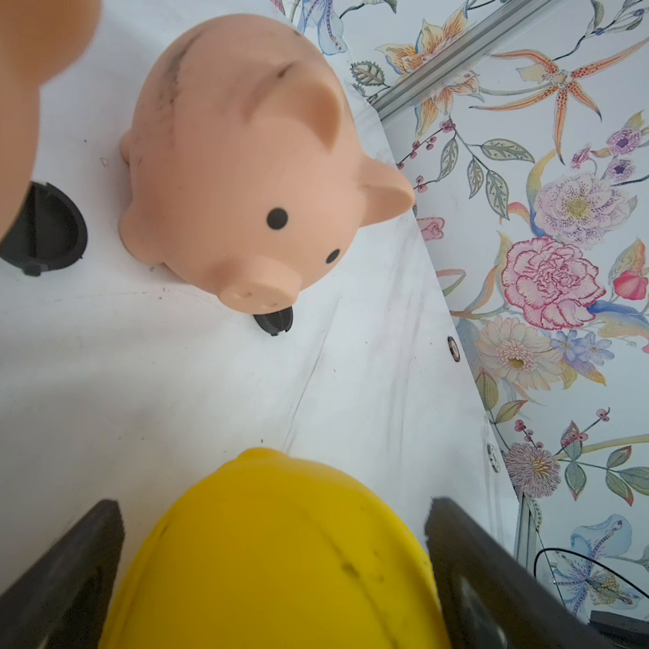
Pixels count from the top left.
### need width of the pink piggy bank
Measure in mm. Number only.
107

### Checking: how far is the pink piggy bank from my camera right now? Measure in mm. Number only.
122

